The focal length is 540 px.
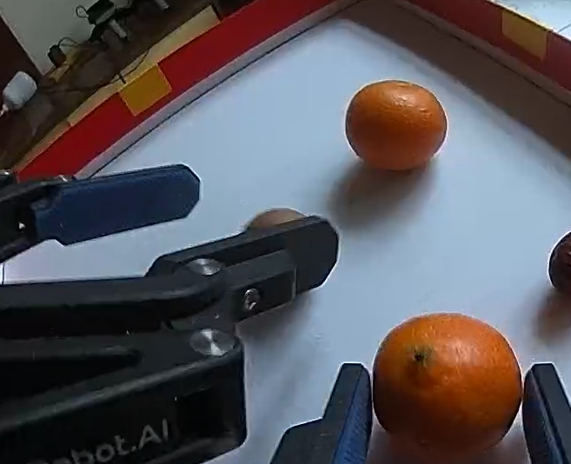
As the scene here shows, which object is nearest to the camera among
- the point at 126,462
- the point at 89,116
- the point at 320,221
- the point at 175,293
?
the point at 126,462

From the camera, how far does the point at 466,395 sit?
0.098 meters

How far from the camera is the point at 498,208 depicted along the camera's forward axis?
159 mm

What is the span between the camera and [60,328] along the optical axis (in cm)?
8.8

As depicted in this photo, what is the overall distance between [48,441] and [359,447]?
2.43 inches

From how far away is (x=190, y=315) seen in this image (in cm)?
9.7

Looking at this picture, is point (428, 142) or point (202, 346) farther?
point (428, 142)

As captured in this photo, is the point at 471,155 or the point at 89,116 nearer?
the point at 471,155

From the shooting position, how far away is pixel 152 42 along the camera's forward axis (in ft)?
5.203

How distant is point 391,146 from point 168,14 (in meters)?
1.707

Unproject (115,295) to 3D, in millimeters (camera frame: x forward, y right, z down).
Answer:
(92, -31, 11)

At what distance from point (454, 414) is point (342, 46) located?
20.1cm

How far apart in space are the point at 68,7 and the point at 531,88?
6.466 ft

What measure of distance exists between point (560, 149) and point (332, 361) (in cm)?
10.4

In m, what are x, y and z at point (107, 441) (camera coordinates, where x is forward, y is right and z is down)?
(0.070, -0.027, 0.029)

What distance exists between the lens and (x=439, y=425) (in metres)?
0.100

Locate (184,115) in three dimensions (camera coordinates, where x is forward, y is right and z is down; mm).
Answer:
(274, -55, -60)

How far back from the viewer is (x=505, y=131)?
0.178 metres

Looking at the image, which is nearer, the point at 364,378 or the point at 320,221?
the point at 364,378

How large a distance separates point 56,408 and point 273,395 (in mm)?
95

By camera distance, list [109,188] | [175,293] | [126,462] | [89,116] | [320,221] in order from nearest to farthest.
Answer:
[126,462] → [175,293] → [320,221] → [109,188] → [89,116]

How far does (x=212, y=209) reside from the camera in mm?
216

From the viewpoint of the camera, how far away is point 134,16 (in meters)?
1.760
